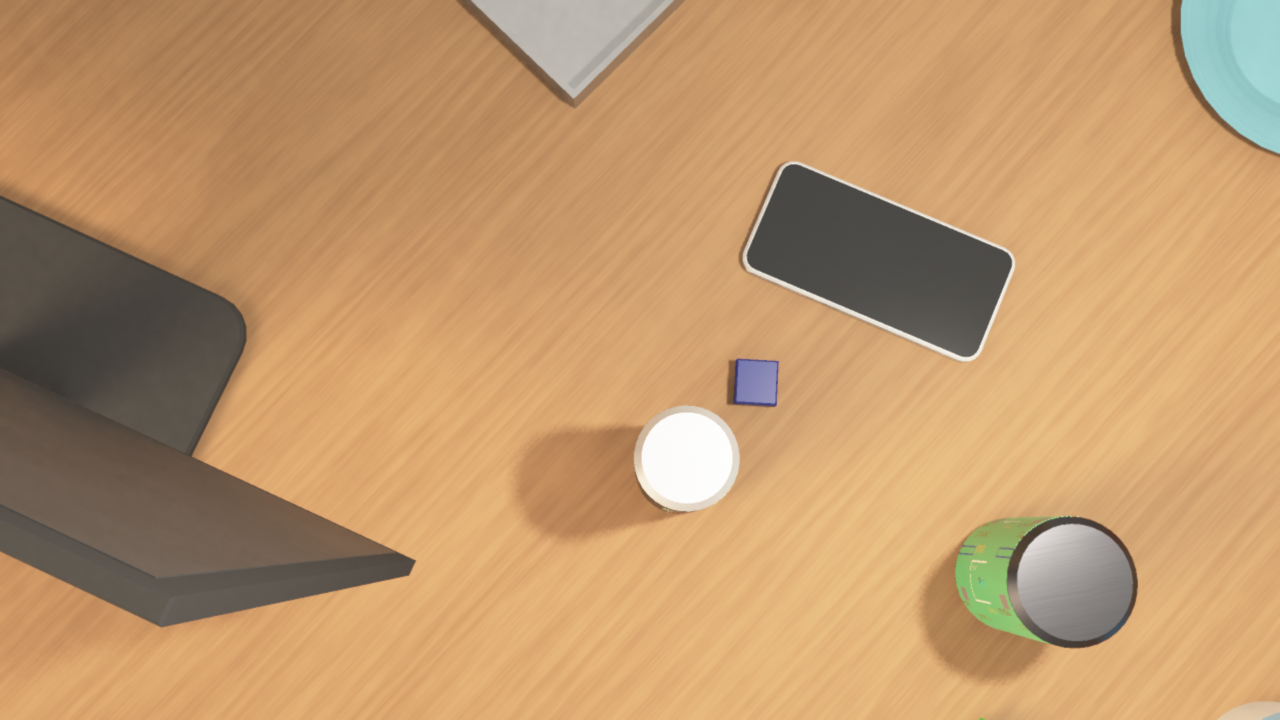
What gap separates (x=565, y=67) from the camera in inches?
32.95

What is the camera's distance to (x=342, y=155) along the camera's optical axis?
83.3cm

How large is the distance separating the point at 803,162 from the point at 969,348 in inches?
5.95

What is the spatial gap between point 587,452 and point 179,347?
0.251 metres

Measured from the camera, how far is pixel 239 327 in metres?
0.810

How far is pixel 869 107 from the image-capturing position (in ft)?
2.746

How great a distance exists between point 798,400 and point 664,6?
0.827 feet

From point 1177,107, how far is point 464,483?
1.617 feet

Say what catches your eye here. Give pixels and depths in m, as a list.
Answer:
- phone (879, 261): 0.817 m
- block (756, 382): 0.803 m

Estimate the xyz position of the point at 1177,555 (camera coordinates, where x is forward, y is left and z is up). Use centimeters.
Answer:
(80.3, -31.8, -11.6)

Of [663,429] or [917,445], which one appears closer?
[663,429]

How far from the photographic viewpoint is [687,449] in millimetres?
677

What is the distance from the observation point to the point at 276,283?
2.703 ft

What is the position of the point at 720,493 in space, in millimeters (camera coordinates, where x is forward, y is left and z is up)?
(676, -40, -66)

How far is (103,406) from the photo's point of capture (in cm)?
80.5

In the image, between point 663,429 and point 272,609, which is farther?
point 272,609

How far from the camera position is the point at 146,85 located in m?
0.839
